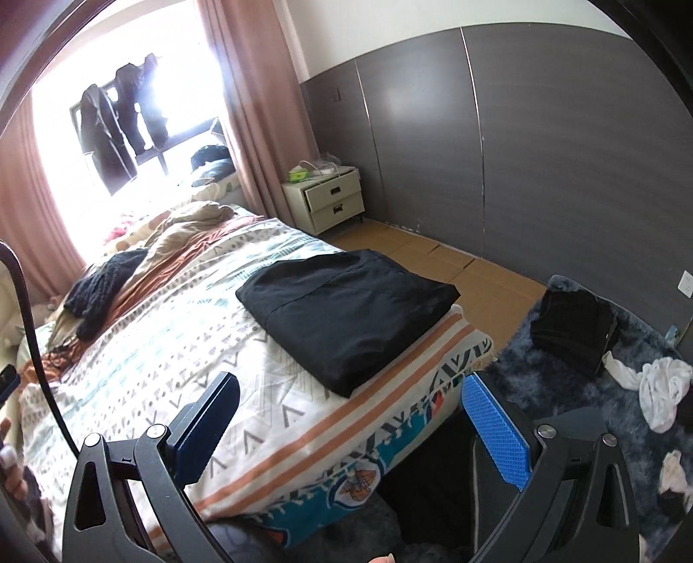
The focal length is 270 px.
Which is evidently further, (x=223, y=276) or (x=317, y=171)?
(x=317, y=171)

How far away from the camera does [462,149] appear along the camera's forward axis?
1.005m

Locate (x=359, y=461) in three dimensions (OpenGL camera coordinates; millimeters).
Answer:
(19, -282, -408)

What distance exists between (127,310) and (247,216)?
2.414 ft

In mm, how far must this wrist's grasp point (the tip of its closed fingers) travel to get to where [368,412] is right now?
305

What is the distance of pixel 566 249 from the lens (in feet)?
2.773

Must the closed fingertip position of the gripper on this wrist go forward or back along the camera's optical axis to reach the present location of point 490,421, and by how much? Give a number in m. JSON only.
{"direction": "back", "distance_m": 0.046}

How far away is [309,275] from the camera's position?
0.605m

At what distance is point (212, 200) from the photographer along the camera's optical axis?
1.611 meters

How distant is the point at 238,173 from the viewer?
1.552m

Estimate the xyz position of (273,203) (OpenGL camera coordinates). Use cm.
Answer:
(-51.6, 66.2, -170.4)

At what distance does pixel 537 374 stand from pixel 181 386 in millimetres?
1062

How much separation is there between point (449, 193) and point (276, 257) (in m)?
0.944

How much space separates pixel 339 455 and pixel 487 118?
123.3cm

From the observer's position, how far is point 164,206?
1521mm

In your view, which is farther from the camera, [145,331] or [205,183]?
[205,183]

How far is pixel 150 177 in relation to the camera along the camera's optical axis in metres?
1.825

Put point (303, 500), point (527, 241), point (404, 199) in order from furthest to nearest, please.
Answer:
point (404, 199), point (527, 241), point (303, 500)

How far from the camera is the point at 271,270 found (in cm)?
61.1

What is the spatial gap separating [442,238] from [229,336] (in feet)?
4.220

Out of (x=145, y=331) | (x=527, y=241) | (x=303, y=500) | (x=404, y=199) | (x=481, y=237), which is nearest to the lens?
(x=303, y=500)

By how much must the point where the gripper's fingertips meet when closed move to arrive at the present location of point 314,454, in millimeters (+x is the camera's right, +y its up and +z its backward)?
(-53, -200, -228)

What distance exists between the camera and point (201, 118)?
1857 millimetres

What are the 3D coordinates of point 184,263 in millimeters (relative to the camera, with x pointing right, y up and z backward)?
(-690, 153, -968)

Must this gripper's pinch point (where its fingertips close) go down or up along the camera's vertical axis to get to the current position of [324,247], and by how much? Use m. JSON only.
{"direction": "up", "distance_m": 0.201}

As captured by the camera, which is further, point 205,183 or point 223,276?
point 205,183

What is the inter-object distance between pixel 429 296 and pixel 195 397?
507 millimetres
